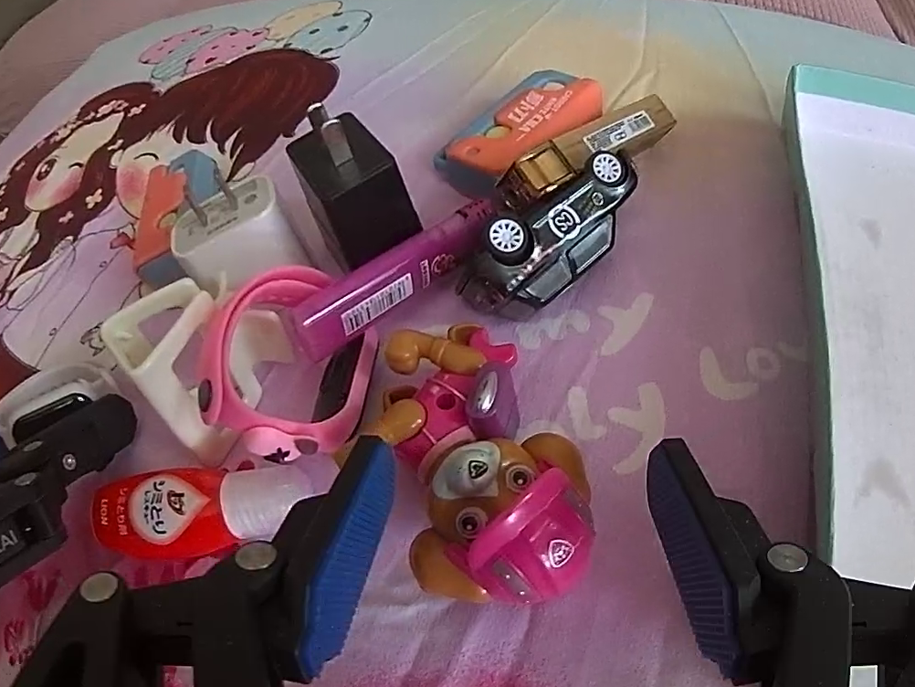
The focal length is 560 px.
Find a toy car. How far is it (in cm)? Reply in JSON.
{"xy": [542, 247], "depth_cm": 16.3}
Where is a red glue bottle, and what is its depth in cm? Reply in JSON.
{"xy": [177, 511], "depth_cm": 13.0}
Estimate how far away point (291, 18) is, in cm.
34.9
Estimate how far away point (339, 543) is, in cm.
8.0
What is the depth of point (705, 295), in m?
0.18
